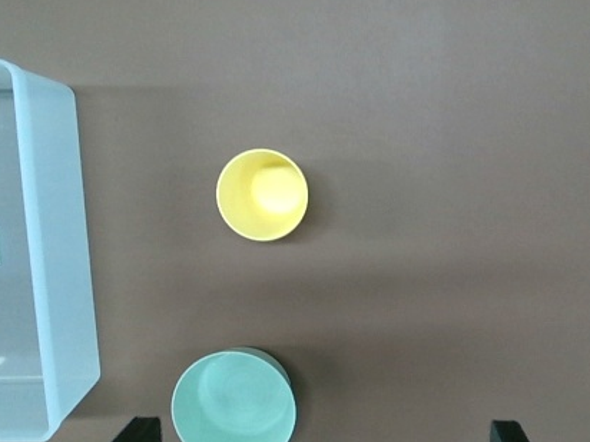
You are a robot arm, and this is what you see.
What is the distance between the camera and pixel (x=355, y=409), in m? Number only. 0.58
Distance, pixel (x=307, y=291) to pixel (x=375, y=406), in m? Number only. 0.15
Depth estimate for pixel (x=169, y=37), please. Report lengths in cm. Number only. 55
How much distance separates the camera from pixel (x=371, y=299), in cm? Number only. 56
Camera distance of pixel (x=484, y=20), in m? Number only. 0.50
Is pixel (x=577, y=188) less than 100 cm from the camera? Yes
